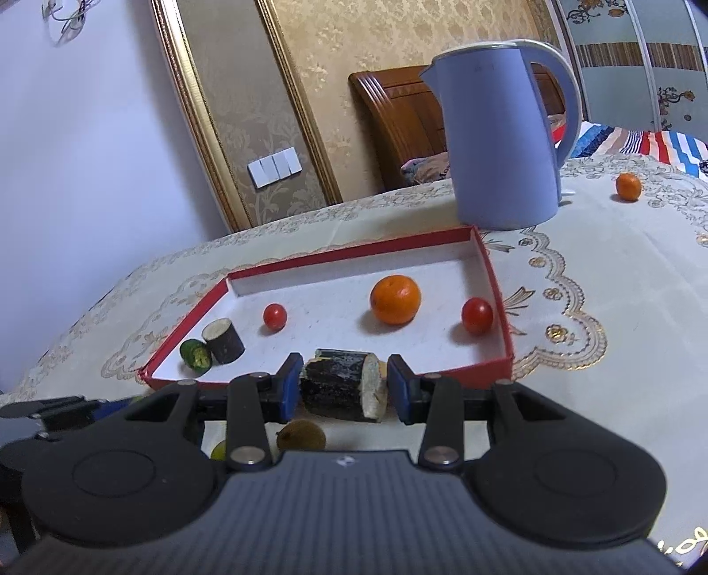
How far is the spot at pixel <326, 345> from me, looking through this camera in m?
Answer: 0.288
How far is the spot at pixel <111, 60> from me, looking through this camera in m?
Answer: 0.732
How far is the spot at pixel <319, 420> from me, looking through this camera in m?
Answer: 0.208
How far is the spot at pixel <302, 151> from me, looking through this camera in m?
Answer: 1.102
How far is the spot at pixel <554, 318> from me, looking through this camera in m?
Answer: 0.221
How far is the spot at pixel <337, 443> from me, looking through this camera in m?
Answer: 0.195
Give the 3D distance separating the spot at pixel <319, 420> and the spot at pixel <111, 60>. I need it in m.
Answer: 1.283
